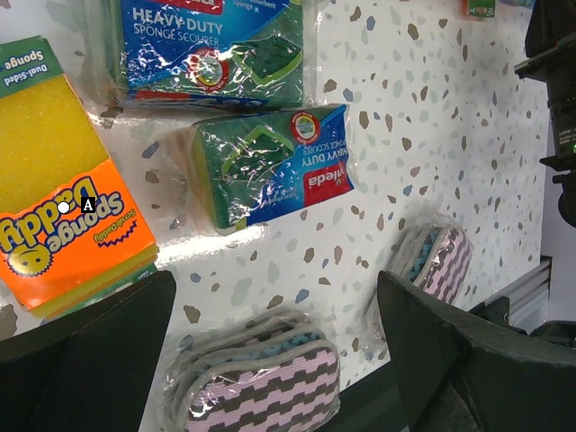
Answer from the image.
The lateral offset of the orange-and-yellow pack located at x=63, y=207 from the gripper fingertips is 4.1 inches left.
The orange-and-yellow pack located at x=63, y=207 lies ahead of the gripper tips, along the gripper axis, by 1.5 inches.
